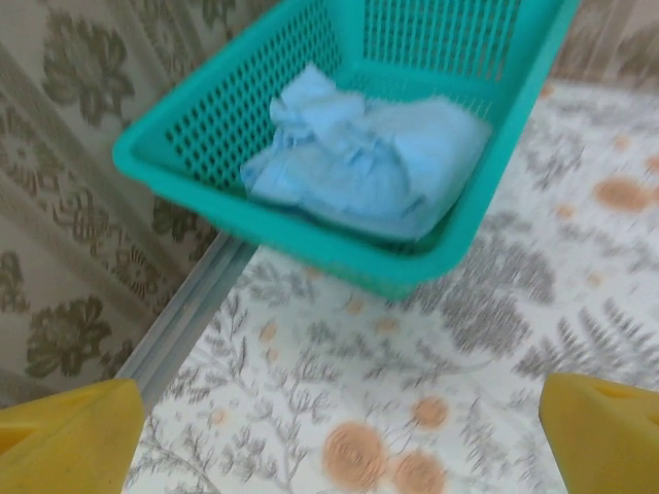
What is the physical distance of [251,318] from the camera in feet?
1.040

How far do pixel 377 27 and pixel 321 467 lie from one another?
45.3 centimetres

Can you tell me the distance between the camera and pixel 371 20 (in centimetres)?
46.1

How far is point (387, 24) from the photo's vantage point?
17.95 inches

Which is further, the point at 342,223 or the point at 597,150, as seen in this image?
the point at 597,150

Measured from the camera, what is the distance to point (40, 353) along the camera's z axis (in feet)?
0.935

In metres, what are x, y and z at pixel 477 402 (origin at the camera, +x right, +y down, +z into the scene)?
(0.094, 0.101, 0.259)

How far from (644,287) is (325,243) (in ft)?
0.800

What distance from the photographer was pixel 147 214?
0.344 metres

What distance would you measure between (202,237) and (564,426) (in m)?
0.384

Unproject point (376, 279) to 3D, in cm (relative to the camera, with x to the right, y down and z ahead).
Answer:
(2.3, 1.7, 21.2)

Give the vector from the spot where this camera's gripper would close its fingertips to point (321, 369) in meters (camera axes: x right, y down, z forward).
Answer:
(-0.010, 0.053, 0.192)

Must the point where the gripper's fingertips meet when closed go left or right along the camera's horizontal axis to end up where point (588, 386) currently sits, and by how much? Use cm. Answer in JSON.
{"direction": "right", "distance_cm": 5.0}

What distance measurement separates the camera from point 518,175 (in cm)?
36.7

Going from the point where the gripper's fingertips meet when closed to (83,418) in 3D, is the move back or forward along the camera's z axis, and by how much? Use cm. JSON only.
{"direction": "back", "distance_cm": 1.9}

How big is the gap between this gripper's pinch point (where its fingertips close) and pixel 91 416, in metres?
0.051

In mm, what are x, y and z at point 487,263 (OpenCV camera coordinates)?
(123, 13, 318)

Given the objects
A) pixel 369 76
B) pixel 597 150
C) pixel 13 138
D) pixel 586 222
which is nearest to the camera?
pixel 13 138

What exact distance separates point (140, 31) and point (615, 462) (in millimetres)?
353

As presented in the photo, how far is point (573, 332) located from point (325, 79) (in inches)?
12.98

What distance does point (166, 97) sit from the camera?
0.321m

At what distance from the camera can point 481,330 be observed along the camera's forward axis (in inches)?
11.29

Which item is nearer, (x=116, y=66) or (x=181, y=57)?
(x=116, y=66)

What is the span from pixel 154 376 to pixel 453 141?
0.289 metres

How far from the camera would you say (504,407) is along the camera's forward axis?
255 millimetres

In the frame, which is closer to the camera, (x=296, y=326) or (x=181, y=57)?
(x=296, y=326)

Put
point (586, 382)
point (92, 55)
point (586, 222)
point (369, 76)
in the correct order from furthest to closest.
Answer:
point (369, 76), point (586, 222), point (92, 55), point (586, 382)
